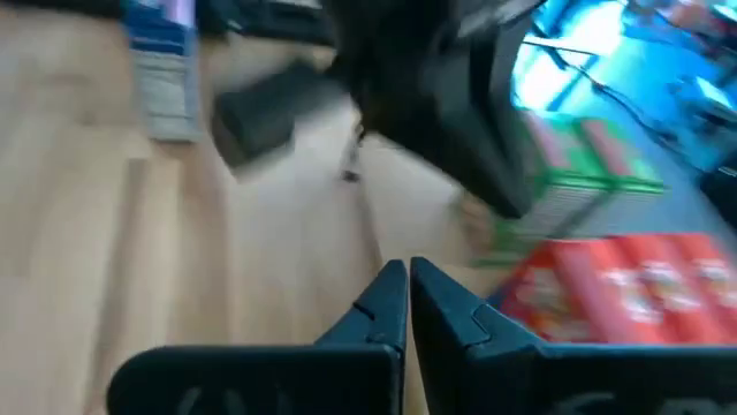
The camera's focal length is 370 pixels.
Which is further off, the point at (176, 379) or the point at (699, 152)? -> the point at (699, 152)
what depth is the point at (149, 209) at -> approx. 318mm
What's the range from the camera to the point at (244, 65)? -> approx. 461mm
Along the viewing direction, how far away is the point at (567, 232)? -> approx. 290mm
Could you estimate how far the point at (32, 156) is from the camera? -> approx. 314mm
